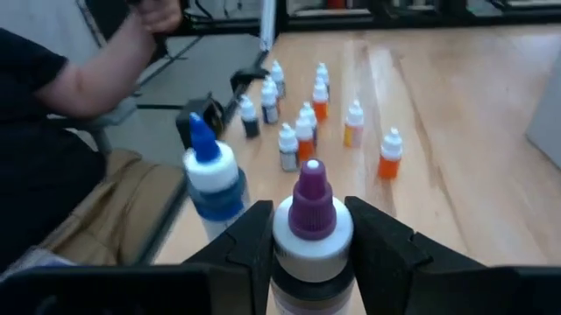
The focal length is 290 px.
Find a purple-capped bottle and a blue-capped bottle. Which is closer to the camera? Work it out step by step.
Purple-capped bottle: at (312, 221), depth ≈ 8.2 cm
Blue-capped bottle: at (216, 183), depth ≈ 15.5 cm
Compare the depths: 8.2 < 15.5
Closer to the camera: purple-capped bottle
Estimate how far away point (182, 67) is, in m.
2.721
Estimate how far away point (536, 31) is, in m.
0.513
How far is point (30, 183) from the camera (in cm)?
46.5
